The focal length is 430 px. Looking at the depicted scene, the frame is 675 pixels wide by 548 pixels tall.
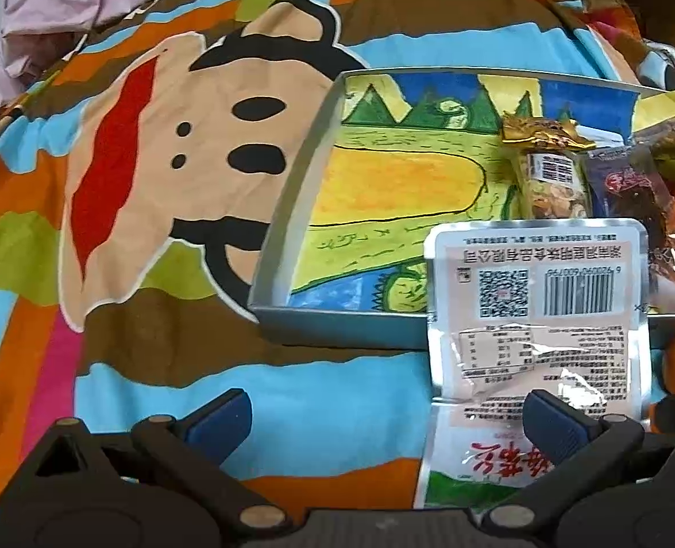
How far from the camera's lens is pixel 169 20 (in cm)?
41.2

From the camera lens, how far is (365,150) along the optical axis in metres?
0.319

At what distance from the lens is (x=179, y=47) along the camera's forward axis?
0.365 m

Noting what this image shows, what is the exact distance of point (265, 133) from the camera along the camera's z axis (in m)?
0.329

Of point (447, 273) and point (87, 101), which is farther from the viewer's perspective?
point (87, 101)

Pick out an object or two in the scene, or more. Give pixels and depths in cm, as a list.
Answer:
- striped cartoon-monkey blanket [154, 167]: 31.8 cm
- silver pouch [533, 316]: 16.1 cm

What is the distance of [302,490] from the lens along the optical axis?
0.501ft

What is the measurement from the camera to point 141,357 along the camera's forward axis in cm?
21.0

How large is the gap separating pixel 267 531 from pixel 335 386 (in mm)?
140

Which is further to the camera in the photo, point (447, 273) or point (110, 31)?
point (110, 31)

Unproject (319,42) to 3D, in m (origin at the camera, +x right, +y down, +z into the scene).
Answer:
(-0.023, -0.224, 0.369)

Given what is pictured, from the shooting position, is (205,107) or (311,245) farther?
(205,107)

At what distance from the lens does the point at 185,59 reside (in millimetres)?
351

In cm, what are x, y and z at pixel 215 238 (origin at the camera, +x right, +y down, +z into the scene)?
(-8.2, -2.4, 27.8)

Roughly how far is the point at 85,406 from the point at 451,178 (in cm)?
26.8

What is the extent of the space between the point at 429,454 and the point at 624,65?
0.425 metres

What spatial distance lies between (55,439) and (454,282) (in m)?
0.151

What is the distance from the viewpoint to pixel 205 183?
0.304 metres
